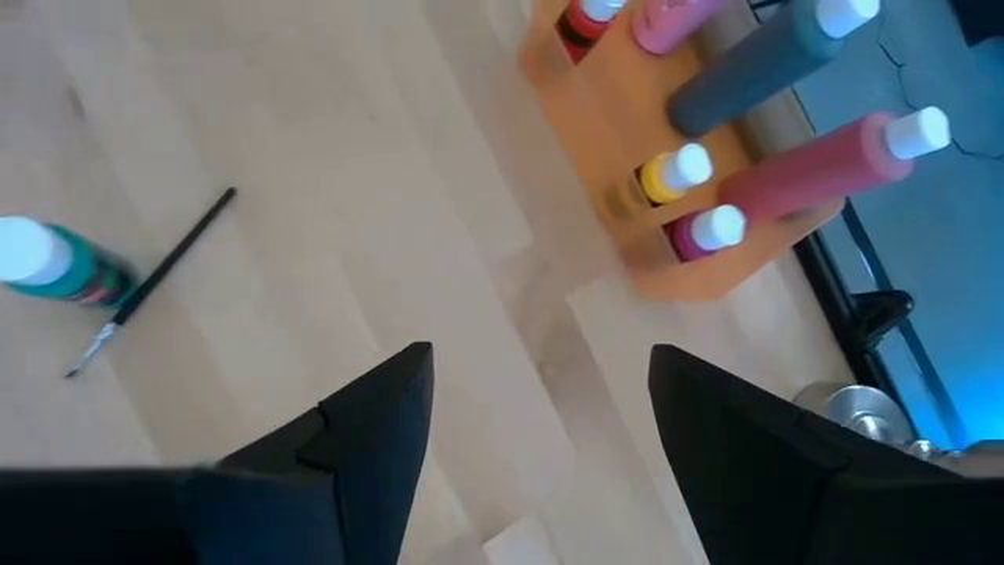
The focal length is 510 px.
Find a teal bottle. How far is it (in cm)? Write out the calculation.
Pixel: (57, 267)
Edge pixels: (56, 298), (72, 233)
Size in pixels = √((72 - 56)² + (298 - 233)²) = 67 px
Real size ≈ 3.1 cm
Distance = focal length · real size / size in pixels = 510 · 3.1 / 67 = 23.6 cm
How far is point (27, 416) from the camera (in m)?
0.279
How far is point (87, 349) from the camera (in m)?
0.292
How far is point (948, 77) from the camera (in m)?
2.008
